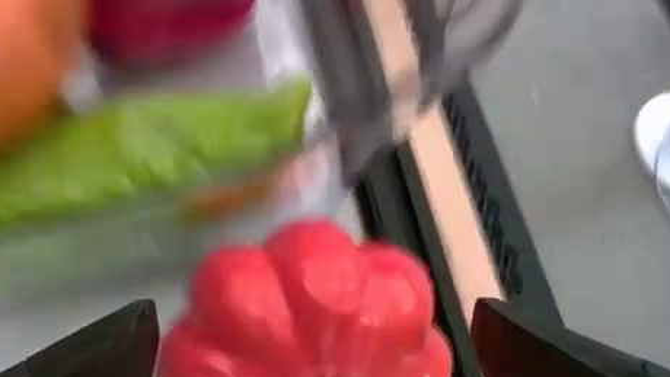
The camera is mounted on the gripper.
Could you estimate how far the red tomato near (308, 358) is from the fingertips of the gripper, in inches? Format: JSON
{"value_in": 0.4}
